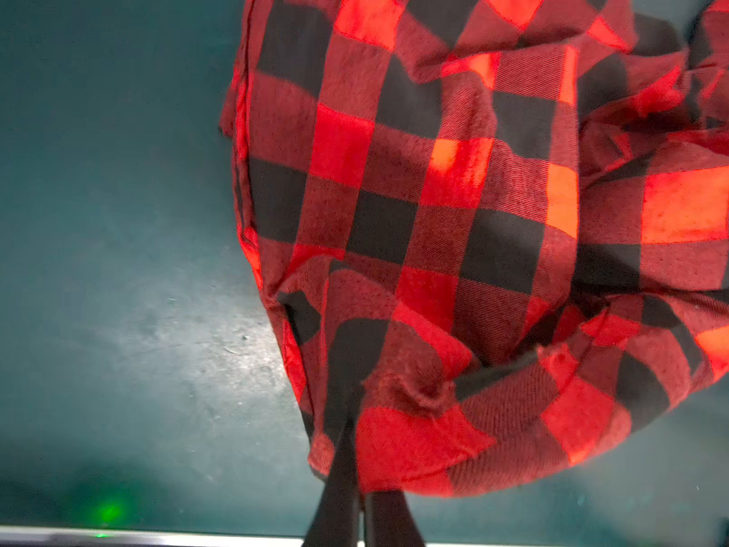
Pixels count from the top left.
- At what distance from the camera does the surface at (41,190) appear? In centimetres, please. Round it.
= 15
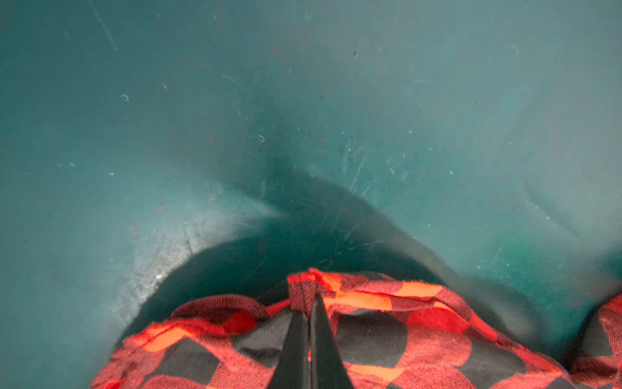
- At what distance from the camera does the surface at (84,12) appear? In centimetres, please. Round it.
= 8
